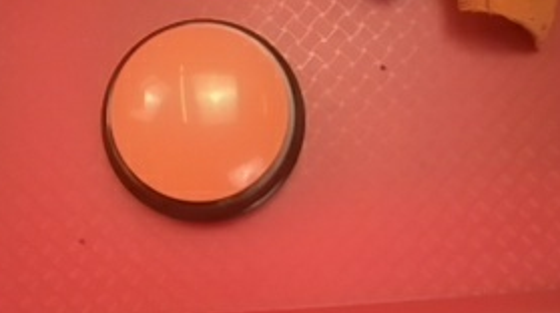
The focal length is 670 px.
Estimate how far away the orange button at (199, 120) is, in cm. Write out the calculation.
True span: about 8.2 cm
Edges: (103, 120), (302, 120)
Span in the image = 302 - 103 = 199 px
Depth = focal length * true span / span in the image = 670 * 8.2 / 199 = 27.6 cm
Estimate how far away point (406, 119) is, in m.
0.30
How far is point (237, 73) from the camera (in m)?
0.27
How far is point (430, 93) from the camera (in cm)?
30.3
